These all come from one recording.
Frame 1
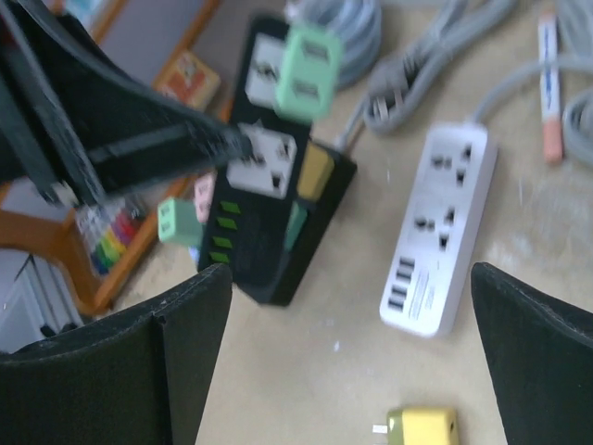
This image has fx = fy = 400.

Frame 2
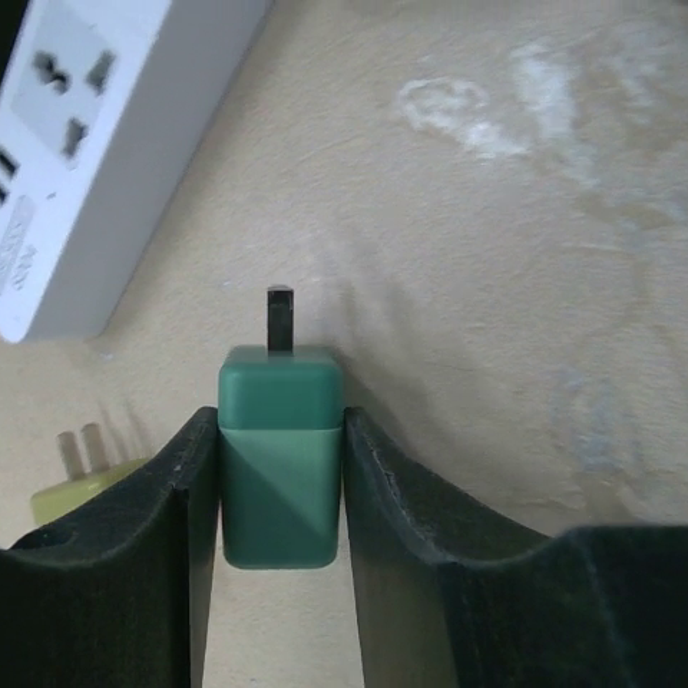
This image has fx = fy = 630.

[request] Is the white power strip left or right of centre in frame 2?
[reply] left
